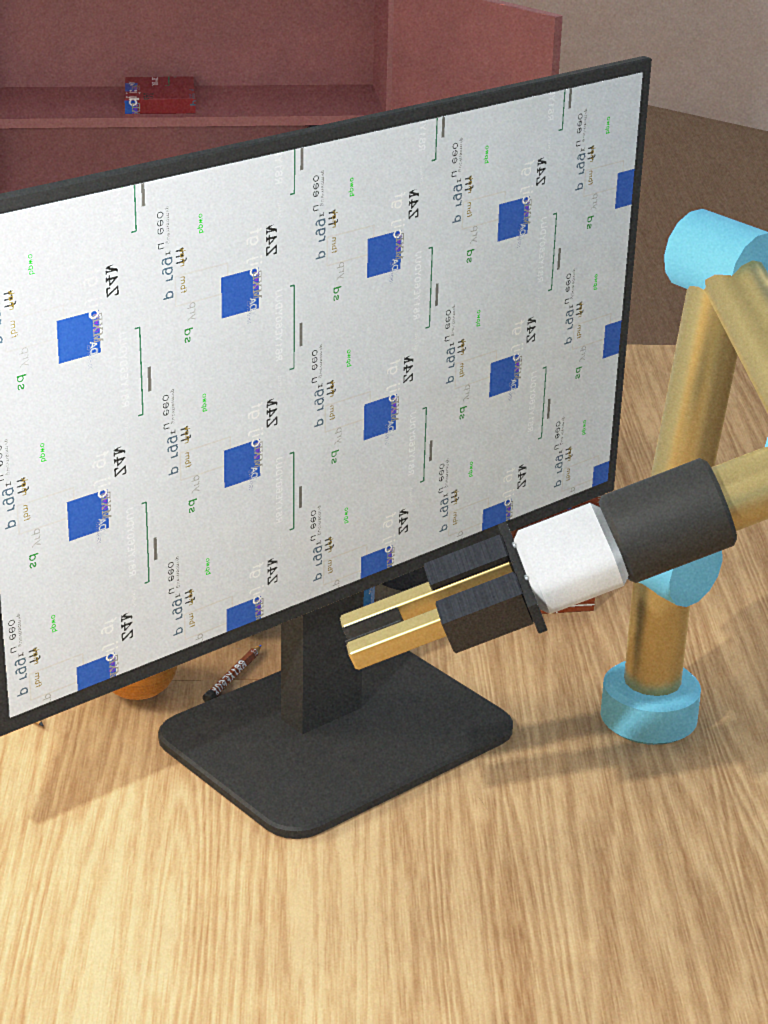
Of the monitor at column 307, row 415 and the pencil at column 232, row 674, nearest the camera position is the monitor.
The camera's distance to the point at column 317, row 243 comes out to 121 cm.
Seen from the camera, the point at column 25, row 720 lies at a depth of 120 cm.
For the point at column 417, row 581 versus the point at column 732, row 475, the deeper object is the point at column 417, row 581.
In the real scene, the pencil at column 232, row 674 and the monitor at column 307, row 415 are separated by 28 cm, point to point.
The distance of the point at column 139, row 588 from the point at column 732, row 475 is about 37 cm.
